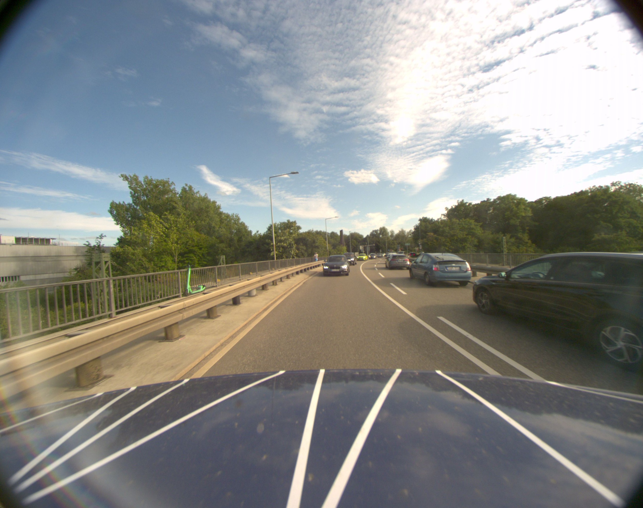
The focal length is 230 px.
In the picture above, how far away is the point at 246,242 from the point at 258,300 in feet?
154

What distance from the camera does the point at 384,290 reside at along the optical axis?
993cm

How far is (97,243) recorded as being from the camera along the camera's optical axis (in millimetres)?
60186

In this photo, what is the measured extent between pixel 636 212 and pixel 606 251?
2531 centimetres

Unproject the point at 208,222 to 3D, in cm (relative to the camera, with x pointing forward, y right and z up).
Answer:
(6054, -3051, 906)

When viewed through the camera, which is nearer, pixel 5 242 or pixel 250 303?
pixel 250 303

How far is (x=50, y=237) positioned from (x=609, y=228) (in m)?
155

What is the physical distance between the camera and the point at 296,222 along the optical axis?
47472 millimetres

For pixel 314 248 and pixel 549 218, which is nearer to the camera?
pixel 314 248

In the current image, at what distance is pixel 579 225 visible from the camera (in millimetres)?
53162

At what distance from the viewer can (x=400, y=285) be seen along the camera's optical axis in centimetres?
1137

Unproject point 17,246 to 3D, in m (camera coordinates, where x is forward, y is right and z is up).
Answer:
(65.00, -87.87, 2.82)

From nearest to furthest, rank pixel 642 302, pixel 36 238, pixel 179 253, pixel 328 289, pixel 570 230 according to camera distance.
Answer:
pixel 642 302, pixel 328 289, pixel 179 253, pixel 570 230, pixel 36 238

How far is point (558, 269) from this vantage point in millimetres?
3838

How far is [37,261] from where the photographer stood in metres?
68.8

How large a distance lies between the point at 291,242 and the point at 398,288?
1332 inches

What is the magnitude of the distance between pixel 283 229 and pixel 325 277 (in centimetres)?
3188

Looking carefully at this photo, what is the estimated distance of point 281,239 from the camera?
138 feet

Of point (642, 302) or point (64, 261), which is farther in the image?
point (64, 261)

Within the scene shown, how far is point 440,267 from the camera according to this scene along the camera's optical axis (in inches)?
367

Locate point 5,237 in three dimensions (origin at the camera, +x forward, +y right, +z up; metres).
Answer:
(65.50, -92.07, 5.64)

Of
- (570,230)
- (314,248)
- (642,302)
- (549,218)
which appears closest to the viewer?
(642,302)

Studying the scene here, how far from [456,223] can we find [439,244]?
11.6 m
